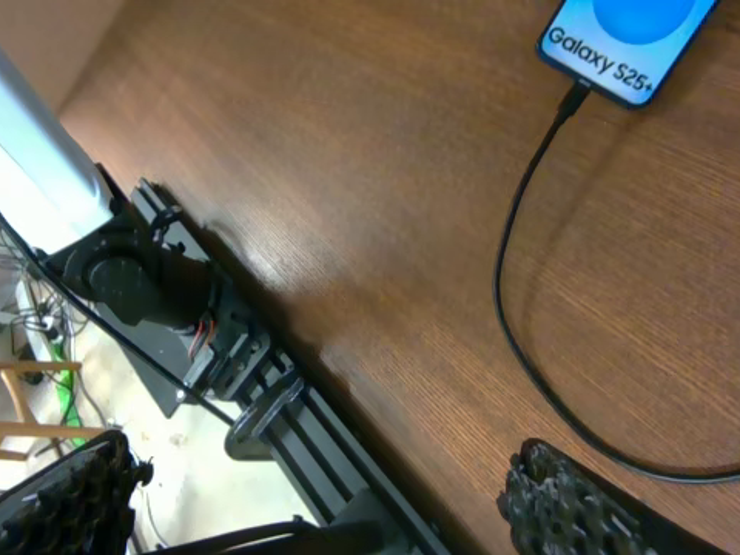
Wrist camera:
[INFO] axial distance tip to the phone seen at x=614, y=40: 24.9 centimetres.
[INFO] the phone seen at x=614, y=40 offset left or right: 16.5 centimetres right.
